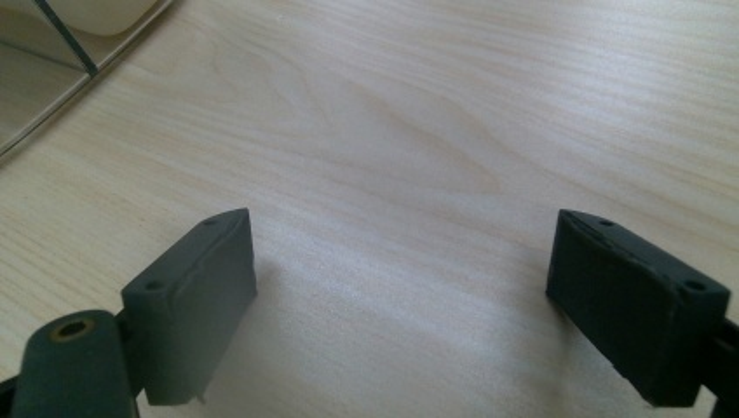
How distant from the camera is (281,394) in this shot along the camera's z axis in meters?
0.120

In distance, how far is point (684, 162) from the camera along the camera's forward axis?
14.8 cm

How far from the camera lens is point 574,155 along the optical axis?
0.153m

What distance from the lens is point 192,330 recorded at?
7.1 cm

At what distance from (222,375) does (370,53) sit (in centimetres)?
15.5

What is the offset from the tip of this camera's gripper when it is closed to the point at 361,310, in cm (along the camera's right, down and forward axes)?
(-1.1, 2.9, 1.8)

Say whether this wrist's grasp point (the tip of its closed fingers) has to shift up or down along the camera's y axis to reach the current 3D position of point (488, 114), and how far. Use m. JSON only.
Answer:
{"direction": "up", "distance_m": 0.048}

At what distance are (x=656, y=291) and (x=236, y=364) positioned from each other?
0.385 feet

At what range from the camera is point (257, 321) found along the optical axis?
13.1 centimetres

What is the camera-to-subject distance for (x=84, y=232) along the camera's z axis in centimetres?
15.4

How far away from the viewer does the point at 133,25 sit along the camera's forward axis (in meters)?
0.207

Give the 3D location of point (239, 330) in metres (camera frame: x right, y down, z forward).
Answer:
(-0.044, 0.042, 0.130)

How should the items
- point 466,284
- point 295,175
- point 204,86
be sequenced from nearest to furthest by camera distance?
point 466,284 < point 295,175 < point 204,86

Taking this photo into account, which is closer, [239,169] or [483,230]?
[483,230]

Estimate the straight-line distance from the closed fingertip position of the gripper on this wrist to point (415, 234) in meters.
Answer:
0.031

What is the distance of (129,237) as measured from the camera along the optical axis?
0.151m

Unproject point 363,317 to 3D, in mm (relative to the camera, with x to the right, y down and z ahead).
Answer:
(-2, 37, 130)

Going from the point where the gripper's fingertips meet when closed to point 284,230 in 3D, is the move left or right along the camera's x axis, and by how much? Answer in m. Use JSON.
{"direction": "left", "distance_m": 0.041}

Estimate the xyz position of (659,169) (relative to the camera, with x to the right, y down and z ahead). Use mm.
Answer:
(114, -15, 147)

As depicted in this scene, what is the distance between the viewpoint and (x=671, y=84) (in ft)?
0.544

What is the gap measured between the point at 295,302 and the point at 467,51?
142 mm

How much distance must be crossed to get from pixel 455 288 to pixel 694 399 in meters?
0.070

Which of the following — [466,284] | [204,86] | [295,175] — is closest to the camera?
[466,284]

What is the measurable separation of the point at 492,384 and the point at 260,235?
9.7 cm

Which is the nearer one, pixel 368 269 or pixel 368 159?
pixel 368 269
